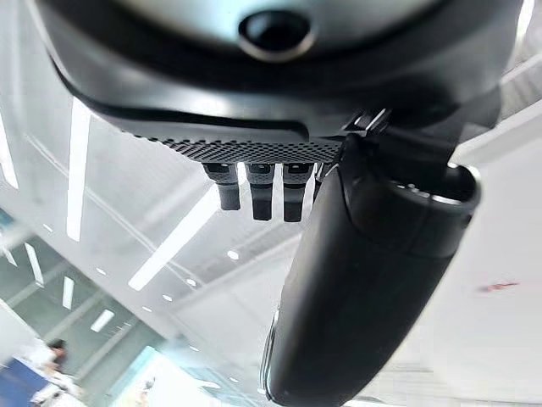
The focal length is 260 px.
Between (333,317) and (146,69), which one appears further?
(333,317)

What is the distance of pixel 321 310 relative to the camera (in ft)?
0.227

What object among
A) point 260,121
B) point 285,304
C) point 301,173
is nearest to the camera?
point 260,121

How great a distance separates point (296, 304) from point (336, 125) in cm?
5.1

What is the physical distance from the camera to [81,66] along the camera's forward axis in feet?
0.156

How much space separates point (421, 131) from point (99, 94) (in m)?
0.065

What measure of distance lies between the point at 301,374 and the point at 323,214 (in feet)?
0.180

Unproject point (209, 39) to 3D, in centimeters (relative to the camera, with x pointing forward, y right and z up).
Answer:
(4.7, -1.3, 3.2)

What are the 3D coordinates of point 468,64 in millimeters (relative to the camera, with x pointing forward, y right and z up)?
(43, 31, 25)

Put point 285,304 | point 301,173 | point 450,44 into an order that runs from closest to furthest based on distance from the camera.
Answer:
point 450,44 → point 285,304 → point 301,173

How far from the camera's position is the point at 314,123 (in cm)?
5.8

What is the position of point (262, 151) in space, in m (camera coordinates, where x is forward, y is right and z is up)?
(0.090, -0.007, 0.022)

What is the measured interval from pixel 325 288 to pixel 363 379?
3.8 cm

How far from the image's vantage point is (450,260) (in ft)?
0.199

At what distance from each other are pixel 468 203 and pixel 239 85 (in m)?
0.054

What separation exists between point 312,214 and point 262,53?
0.136 ft

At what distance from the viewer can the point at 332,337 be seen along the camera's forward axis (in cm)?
7.3

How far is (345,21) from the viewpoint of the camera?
43 mm

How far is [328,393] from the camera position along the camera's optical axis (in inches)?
3.29

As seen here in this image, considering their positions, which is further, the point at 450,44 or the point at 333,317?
the point at 333,317

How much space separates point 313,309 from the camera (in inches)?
2.79

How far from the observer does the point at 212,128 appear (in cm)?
6.7
